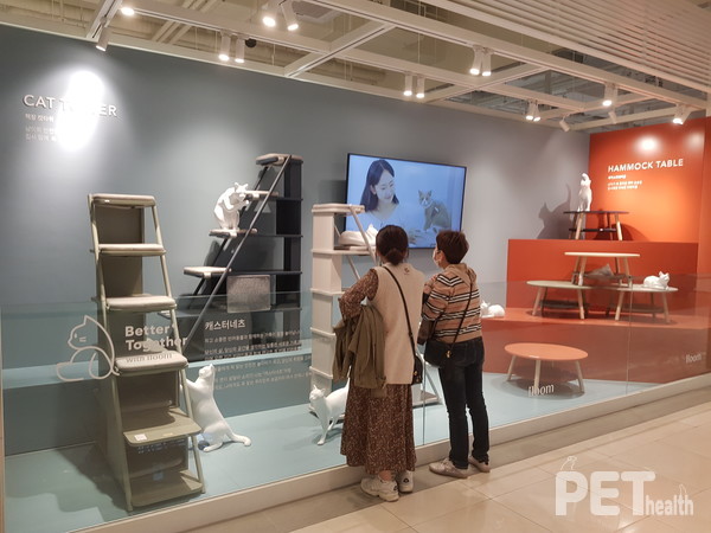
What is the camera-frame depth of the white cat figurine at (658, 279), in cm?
543.6
